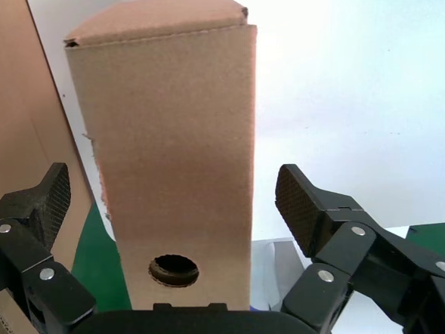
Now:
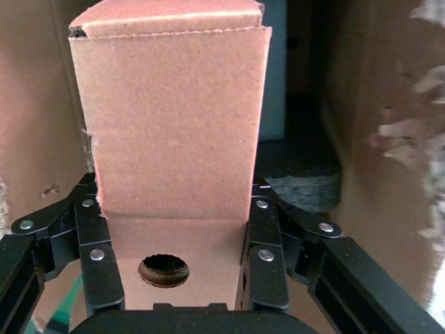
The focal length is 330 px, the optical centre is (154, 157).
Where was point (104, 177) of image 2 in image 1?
moved
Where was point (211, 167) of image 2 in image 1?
moved
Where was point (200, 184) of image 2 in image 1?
moved
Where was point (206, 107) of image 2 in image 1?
moved
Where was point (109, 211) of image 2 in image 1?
moved
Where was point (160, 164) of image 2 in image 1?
moved
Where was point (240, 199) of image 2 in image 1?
moved
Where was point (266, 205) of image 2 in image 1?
on the gripper
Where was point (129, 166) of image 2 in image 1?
moved
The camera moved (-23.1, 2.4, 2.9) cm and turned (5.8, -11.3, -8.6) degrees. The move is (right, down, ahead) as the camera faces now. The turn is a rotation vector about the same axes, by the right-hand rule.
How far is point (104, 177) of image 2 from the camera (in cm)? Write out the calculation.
In image 1: it moved, so can't triangulate
Depth ≈ 11.4 cm
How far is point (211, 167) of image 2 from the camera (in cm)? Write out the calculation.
In image 1: it moved, so can't triangulate
Depth ≈ 10.9 cm
